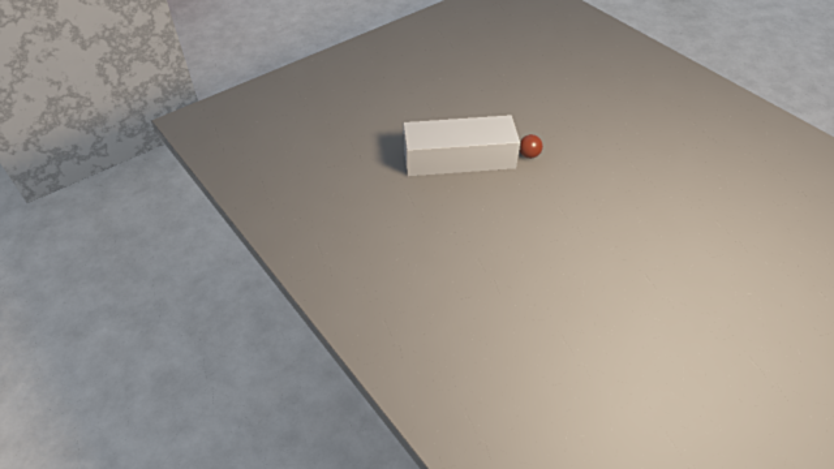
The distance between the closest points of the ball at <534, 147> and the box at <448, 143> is 0.009 m.
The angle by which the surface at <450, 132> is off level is 0 deg.
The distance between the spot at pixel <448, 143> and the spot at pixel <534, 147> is 0.156 m.
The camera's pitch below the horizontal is 49 deg.
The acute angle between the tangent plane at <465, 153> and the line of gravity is 1 deg.
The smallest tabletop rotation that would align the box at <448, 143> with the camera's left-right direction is 6 deg.
